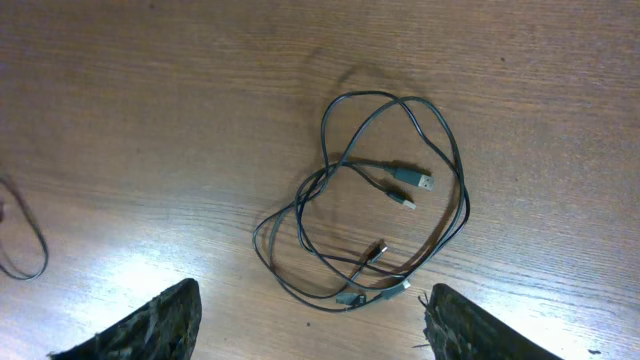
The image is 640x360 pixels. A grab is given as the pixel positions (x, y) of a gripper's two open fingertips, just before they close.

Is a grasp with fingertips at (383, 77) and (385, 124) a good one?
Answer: Yes

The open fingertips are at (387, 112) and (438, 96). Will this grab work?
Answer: No

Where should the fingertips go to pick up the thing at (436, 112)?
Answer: [[401, 121], [421, 84]]

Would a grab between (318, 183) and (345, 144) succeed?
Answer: No

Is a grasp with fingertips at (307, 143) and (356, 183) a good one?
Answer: Yes

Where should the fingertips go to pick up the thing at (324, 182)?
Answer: [[305, 169], [371, 159]]

